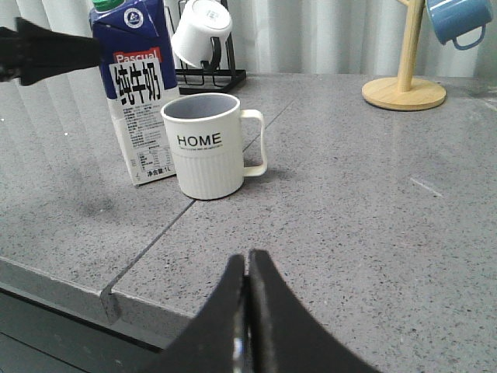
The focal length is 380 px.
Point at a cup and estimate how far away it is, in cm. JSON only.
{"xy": [203, 122], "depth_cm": 36.9}
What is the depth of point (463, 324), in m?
0.26
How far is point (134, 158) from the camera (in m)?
0.44
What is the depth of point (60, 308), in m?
0.35
